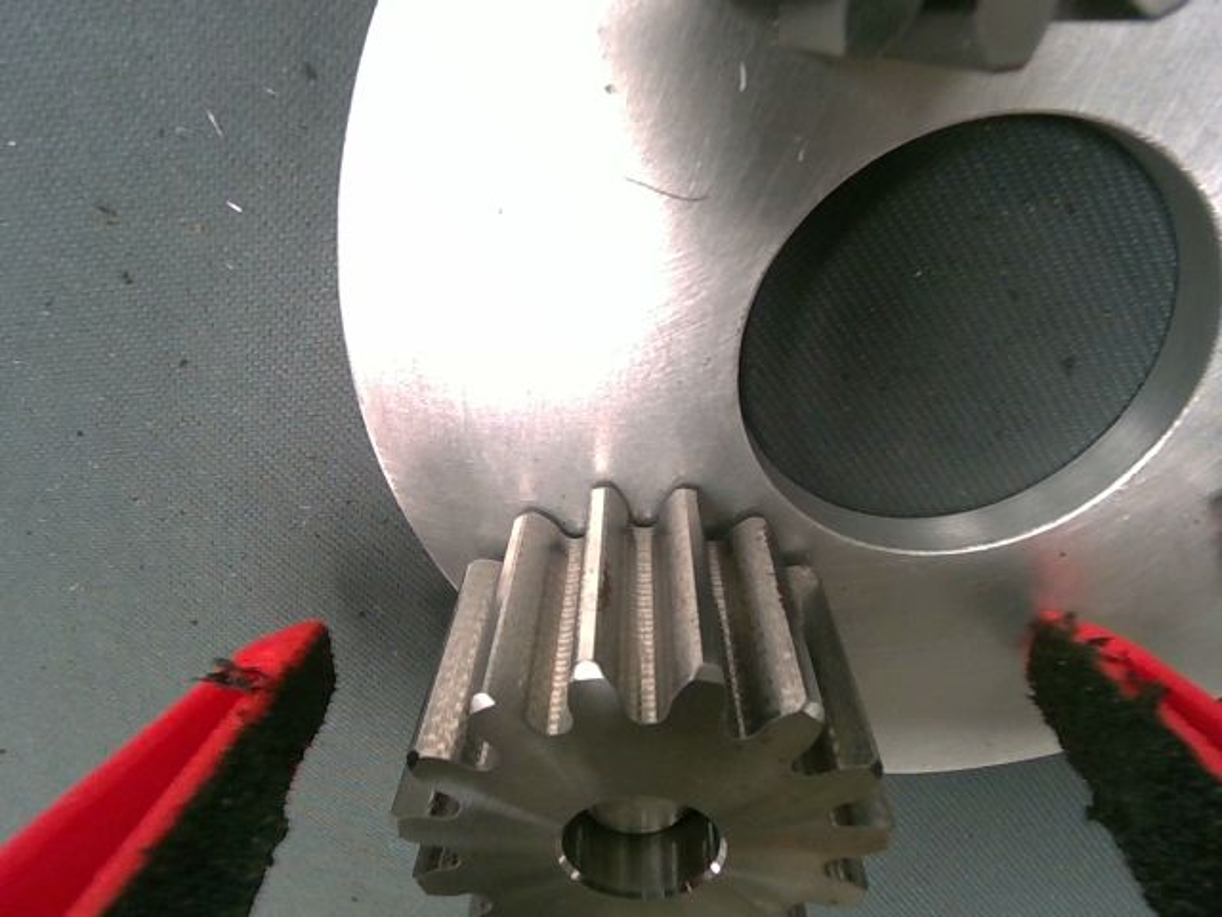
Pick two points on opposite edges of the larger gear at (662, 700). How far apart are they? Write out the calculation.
True size ≈ 4.3 cm
Edge pixels: (428, 700), (856, 700)
Apparent size = 856 − 428 = 428 px
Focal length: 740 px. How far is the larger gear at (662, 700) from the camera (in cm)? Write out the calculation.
Distance = focal length × true size ÷ apparent size = 740 × 4.3 ÷ 428 = 7.4 cm
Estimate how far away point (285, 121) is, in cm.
7.5
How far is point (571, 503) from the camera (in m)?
0.089
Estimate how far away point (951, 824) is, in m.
0.132
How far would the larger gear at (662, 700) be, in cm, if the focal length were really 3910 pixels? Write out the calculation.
Distance = focal length × true size ÷ apparent size = 3910 × 4.3 ÷ 428 = 39.3 cm
